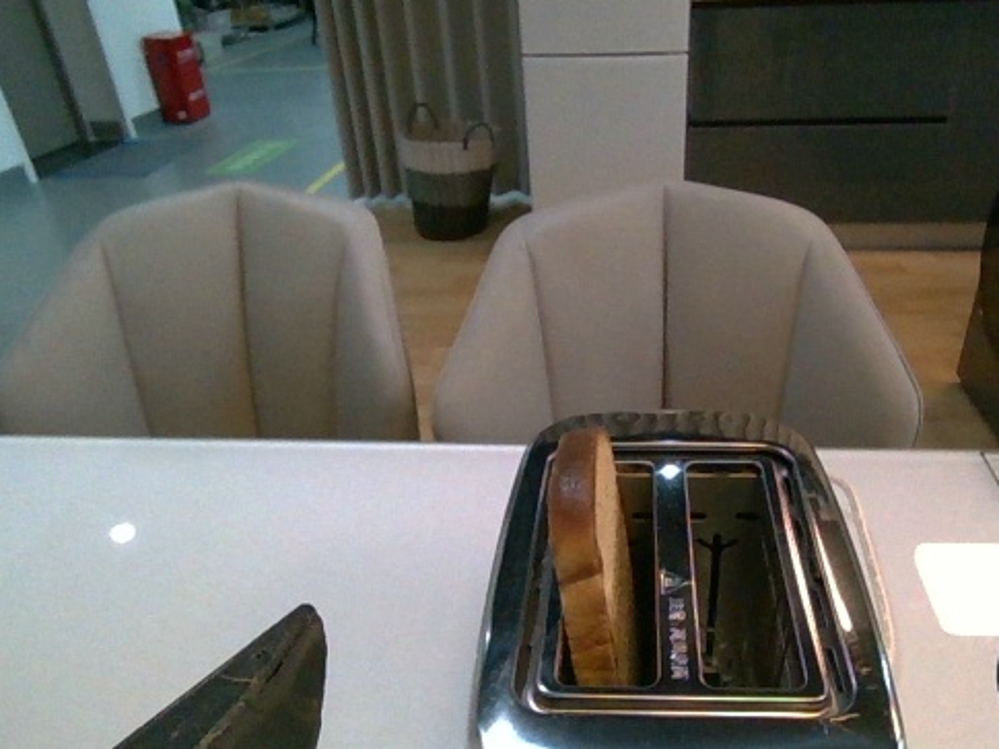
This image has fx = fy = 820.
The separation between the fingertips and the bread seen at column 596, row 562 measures twenty-one centimetres.
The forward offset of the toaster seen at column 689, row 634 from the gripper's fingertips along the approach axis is sixteen centimetres.
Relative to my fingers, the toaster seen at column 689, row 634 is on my right.
